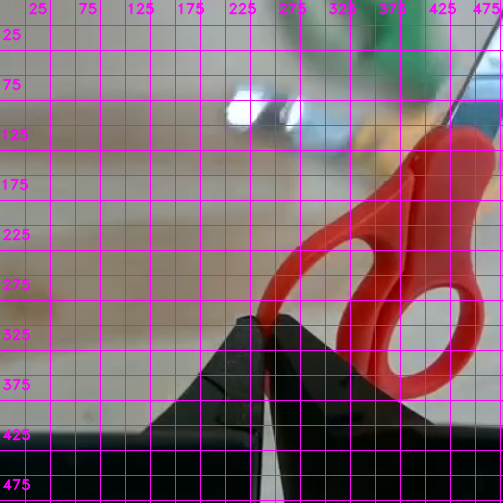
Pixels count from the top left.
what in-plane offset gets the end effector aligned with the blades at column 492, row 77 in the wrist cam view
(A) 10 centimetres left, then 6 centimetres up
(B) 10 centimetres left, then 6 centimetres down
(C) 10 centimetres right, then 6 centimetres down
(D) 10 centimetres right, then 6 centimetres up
D
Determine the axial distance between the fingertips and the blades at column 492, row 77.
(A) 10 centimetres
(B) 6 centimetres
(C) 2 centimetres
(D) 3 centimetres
A
